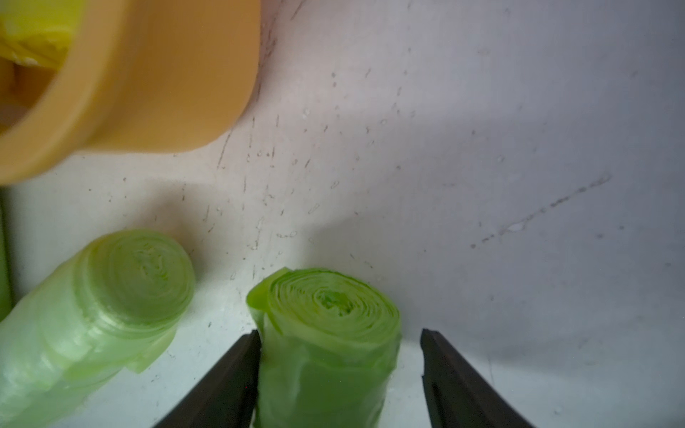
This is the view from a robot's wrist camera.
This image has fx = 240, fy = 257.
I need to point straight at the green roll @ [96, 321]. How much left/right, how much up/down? Shift it 8.8 cm to the left and 1.5 cm up.
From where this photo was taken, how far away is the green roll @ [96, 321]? The green roll @ [96, 321] sits about 8.6 cm away.
